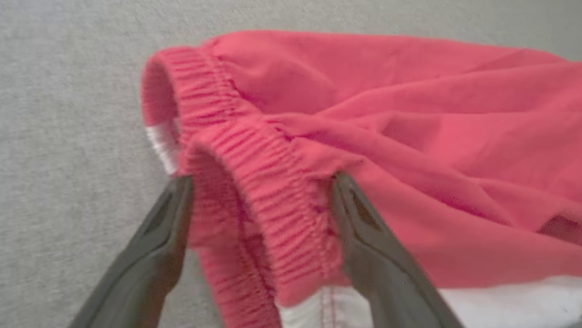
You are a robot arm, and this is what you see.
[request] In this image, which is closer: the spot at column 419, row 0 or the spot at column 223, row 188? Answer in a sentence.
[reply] The nearer one is the spot at column 223, row 188.
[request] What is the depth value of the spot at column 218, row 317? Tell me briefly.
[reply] 12.3cm, roughly.
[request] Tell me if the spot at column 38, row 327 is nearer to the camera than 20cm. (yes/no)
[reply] yes
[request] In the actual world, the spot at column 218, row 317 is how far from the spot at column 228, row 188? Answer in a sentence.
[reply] My estimate is 4.7cm.
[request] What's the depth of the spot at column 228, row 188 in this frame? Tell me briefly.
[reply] Roughly 11.3cm.
